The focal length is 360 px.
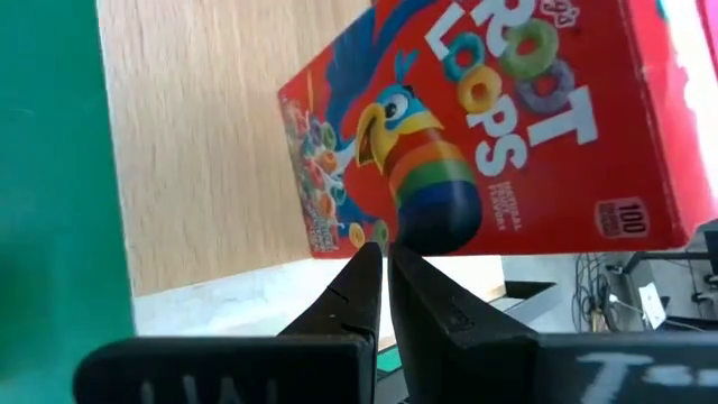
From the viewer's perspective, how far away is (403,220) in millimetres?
107

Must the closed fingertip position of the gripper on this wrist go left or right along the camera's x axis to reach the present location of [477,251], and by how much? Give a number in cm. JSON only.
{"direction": "right", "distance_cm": 2.0}

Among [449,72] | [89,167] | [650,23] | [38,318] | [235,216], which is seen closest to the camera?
[650,23]

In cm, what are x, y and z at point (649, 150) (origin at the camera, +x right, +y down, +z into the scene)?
(5.0, -0.9, 6.2)

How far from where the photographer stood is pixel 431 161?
0.10 m

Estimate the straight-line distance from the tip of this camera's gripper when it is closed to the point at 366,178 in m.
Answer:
0.03

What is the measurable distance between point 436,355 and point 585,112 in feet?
0.17

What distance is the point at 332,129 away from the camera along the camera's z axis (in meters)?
0.13

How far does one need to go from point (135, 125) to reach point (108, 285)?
0.515 ft

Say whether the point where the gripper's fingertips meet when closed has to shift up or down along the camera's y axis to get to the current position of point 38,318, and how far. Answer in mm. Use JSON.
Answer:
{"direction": "down", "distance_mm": 49}

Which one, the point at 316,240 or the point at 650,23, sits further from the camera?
the point at 316,240

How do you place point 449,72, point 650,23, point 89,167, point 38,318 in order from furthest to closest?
point 89,167 → point 38,318 → point 449,72 → point 650,23

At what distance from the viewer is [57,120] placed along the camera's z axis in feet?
0.74

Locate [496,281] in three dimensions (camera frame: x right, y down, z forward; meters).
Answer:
(0.086, 0.048, 0.221)

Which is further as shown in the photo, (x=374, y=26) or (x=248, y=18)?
(x=248, y=18)

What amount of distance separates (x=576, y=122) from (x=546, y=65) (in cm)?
1.3

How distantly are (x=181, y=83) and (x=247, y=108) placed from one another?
0.03 m

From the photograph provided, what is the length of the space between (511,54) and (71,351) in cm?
27.2

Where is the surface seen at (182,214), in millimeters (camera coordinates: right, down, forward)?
(-60, 5, 126)

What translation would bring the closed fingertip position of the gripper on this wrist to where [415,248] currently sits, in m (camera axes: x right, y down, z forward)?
(0.007, -0.005, -0.004)

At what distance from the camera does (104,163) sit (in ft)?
0.78

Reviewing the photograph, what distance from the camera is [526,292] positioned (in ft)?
0.71

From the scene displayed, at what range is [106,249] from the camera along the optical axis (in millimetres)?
231

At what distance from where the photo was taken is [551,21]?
0.07m

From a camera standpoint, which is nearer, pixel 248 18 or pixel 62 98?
pixel 248 18

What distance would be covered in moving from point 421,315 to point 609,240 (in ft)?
0.12

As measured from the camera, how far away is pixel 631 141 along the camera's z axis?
6.4 cm
